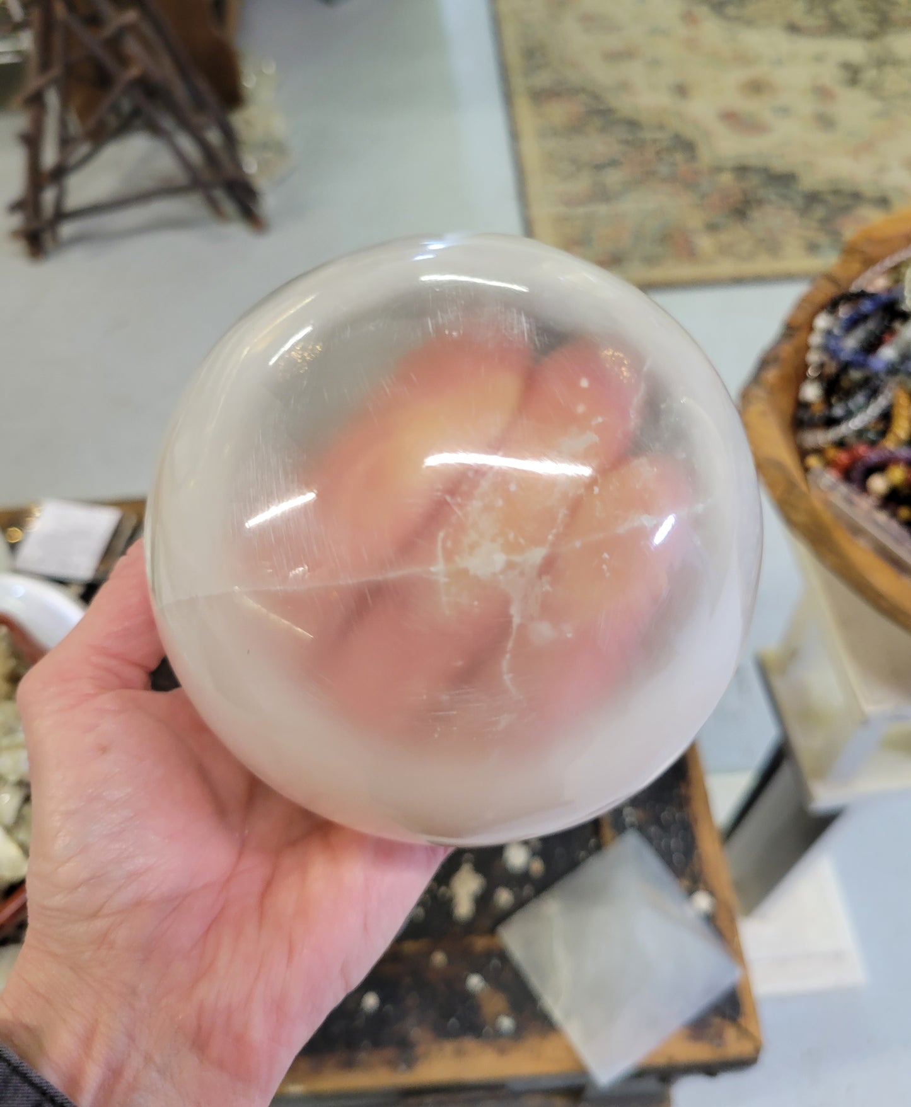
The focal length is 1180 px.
From where the camera sits, does the selenite sphere lie nearer than the paper tag at column 67, row 540? Reply YES or NO.
Answer:
YES.
From where the camera sits, does pixel column 47, row 782 lie nearer than pixel column 867, row 947? Reply YES or NO.
Answer:
YES.
What is the distance between the camera and pixel column 333, row 624?
Answer:
30.1 centimetres.
